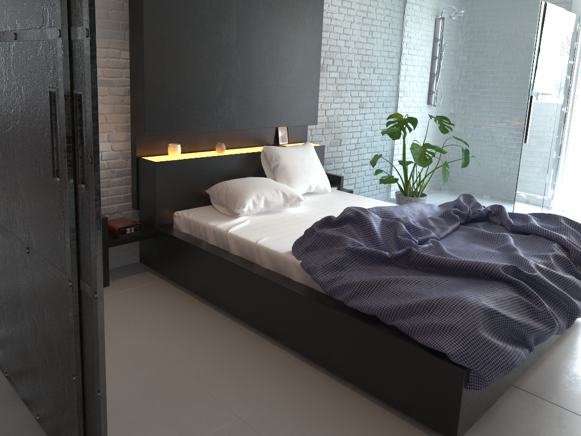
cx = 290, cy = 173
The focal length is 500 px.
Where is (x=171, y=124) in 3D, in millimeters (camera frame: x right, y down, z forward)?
(-799, -331, 3370)

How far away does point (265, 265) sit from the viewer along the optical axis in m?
2.68

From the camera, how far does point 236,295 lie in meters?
2.73

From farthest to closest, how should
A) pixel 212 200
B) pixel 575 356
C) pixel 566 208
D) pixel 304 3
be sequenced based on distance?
pixel 566 208, pixel 304 3, pixel 212 200, pixel 575 356

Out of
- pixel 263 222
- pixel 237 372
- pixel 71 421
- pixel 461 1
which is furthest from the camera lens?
pixel 461 1

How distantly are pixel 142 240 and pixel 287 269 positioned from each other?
114cm

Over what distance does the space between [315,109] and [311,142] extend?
1.37 ft

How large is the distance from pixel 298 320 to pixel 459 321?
0.81m

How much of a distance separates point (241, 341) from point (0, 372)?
43.1 inches

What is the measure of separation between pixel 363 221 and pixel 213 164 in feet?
4.47

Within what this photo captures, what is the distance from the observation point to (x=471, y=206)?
3045 mm

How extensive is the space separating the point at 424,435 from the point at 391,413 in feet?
0.53

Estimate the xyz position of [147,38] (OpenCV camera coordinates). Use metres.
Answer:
(-0.90, -0.84, 3.15)

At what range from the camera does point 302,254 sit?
2.55 m

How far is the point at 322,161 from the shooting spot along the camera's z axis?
4.38 meters

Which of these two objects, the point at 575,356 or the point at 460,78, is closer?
the point at 575,356

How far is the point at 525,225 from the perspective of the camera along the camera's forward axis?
268 cm

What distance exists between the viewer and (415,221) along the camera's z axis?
2962mm

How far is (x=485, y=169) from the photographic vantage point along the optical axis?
495cm

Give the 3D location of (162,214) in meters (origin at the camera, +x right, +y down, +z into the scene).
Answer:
(-0.84, 0.27, 3.31)

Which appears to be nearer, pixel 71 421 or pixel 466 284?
pixel 71 421

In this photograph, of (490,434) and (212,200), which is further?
(212,200)

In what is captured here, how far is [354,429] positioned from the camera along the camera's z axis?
6.46ft
